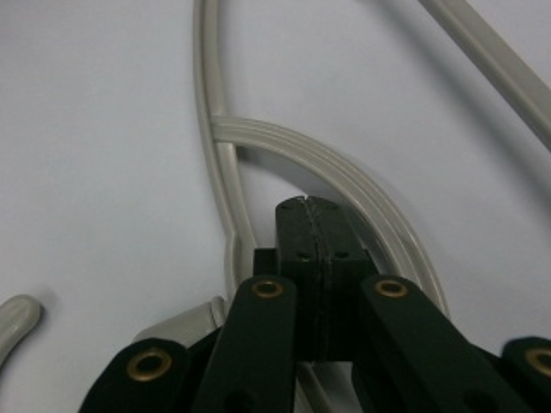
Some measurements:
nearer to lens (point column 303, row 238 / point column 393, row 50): point column 303, row 238
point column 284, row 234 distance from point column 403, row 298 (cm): 2.9
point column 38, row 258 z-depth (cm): 12.0
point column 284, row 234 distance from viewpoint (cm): 8.4
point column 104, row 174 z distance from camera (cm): 13.1
